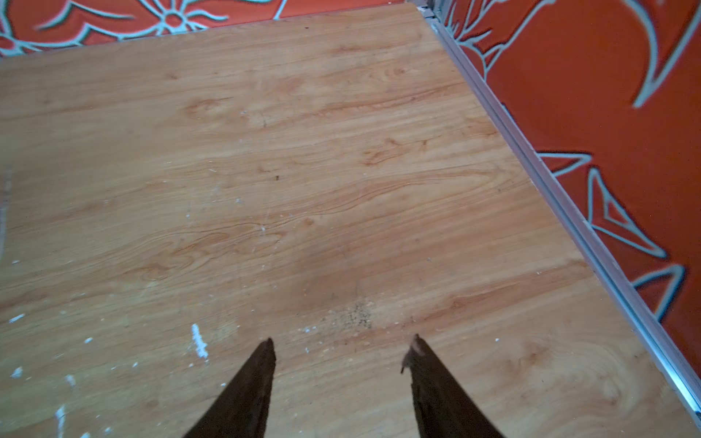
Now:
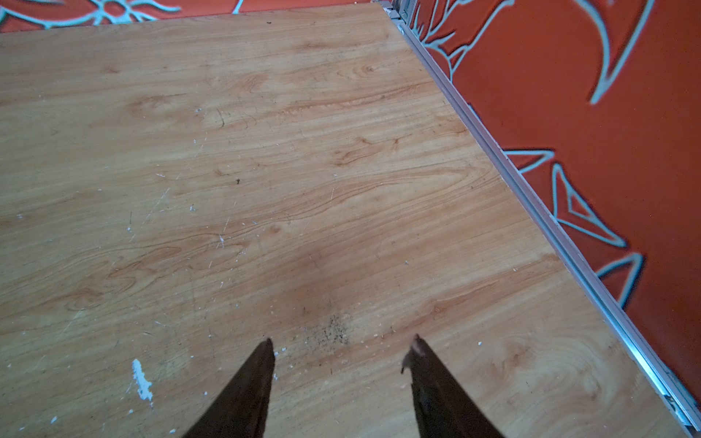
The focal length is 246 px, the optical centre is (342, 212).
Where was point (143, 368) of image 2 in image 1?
[200, 331]
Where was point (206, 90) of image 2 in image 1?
[250, 93]
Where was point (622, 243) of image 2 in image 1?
[662, 254]
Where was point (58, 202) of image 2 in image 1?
[133, 191]
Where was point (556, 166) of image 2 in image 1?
[593, 171]
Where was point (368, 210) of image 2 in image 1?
[394, 208]
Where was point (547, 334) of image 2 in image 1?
[568, 337]
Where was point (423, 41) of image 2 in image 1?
[457, 38]
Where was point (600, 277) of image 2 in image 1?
[636, 287]
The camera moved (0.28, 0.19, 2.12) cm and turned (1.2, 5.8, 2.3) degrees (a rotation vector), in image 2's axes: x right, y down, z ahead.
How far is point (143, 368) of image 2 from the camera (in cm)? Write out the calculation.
Match in image 1: (200, 331)
Lens distortion: small, but non-square pixels can throw off triangulation
Depth: about 17.4 cm
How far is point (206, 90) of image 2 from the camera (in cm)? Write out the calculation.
Match in image 1: (250, 93)
Lens distortion: small, but non-square pixels can throw off triangulation
Depth: about 29.5 cm
